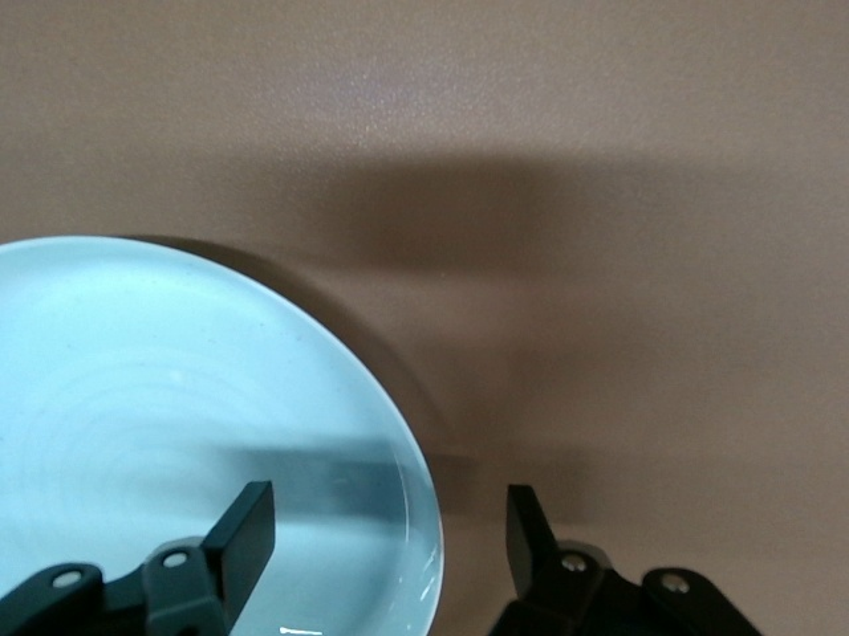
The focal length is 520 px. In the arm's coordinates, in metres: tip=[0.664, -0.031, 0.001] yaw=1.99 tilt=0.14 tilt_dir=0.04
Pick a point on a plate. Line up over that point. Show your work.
Plate: pixel (163, 383)
Going straight down, the gripper lands at: (394, 506)
Error right in the image ≈ -0.070 m
Error up in the image ≈ 0.042 m
Image right, in the arm's axes = (cos(yaw), sin(yaw)) = (cos(1.99), sin(1.99)) = (-0.407, 0.913)
Image up, in the arm's axes = (-sin(yaw), cos(yaw)) = (-0.913, -0.407)
Move = error right * image right + error up * image up = -0.070 * (-0.407, 0.913) + 0.042 * (-0.913, -0.407) = (-0.010, -0.081) m
Target = tip + move = (0.664, -0.031) + (-0.010, -0.081) = (0.654, -0.112) m
Distance to move = sqrt((-0.010)^2 + (-0.081)^2) = 0.082 m
Lined up before moving (within 0.02 m)? 0.082 >= 0.02, so no
